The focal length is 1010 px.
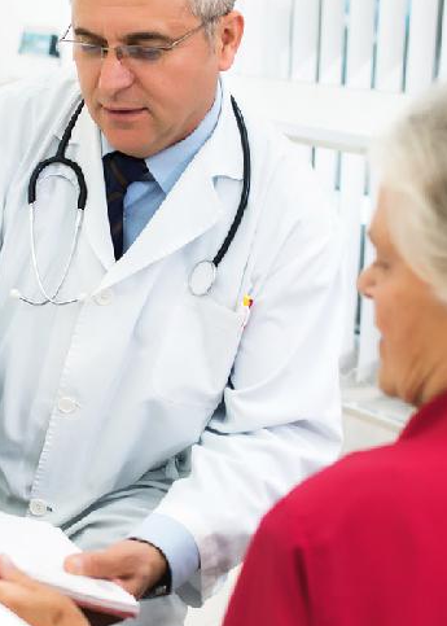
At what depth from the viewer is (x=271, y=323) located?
1.33 metres

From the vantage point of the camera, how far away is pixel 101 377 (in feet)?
4.28

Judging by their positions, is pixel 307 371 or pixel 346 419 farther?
pixel 346 419

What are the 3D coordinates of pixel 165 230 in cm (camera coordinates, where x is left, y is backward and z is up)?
(8, -131, 11)

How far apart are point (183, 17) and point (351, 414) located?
159cm

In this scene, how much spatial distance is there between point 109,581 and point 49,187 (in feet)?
1.83

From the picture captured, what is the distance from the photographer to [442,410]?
2.32 ft

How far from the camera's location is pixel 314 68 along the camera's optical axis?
8.85 ft

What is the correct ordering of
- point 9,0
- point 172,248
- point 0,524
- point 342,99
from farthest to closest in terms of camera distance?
point 9,0 → point 342,99 → point 172,248 → point 0,524

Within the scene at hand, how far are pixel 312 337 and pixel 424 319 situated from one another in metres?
0.61

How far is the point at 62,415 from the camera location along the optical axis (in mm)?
1319

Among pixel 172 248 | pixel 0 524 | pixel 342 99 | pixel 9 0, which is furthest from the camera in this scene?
pixel 9 0

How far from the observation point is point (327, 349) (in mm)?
1349

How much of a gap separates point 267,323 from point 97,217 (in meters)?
0.27

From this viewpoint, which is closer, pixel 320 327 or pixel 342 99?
pixel 320 327

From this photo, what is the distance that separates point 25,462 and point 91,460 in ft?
0.34

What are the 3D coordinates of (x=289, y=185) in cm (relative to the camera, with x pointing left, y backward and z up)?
(-9, -138, 17)

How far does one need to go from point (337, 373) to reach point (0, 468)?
479 millimetres

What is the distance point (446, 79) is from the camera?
72 cm

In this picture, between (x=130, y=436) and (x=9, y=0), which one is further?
(x=9, y=0)

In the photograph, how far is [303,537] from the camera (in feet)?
2.05

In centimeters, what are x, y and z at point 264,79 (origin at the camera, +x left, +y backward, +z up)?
(-11, -276, 65)

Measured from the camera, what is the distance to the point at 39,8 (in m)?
3.48
